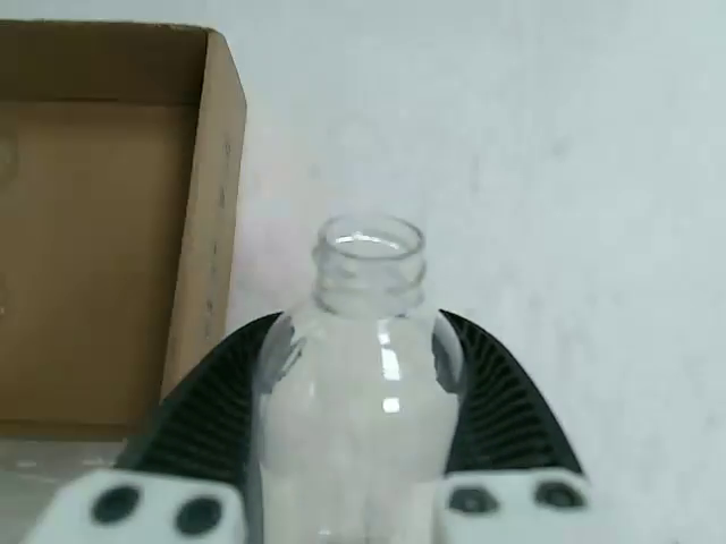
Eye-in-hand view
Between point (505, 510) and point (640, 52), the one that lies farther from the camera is point (640, 52).
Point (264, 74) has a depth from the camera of 27.5 centimetres.
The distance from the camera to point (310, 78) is 27.5 centimetres.
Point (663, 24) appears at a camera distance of 28.8 centimetres.
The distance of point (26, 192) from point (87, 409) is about 11.3 centimetres.
